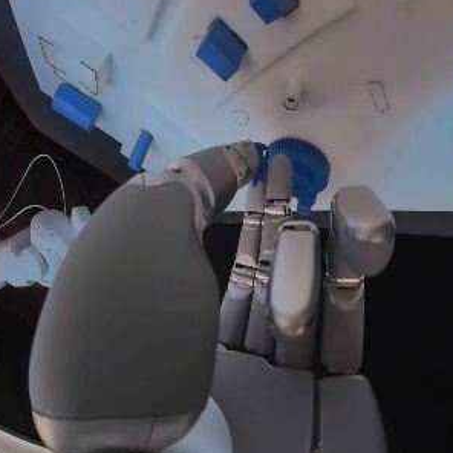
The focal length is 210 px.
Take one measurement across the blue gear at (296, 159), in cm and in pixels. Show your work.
Actual size ≈ 5.7 cm
Edges: (284, 138), (318, 195)
Apparent size = √((318 - 284)² + (195 - 138)²) = 66 px
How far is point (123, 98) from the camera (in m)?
0.21
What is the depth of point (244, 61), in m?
0.11
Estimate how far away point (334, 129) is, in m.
0.12
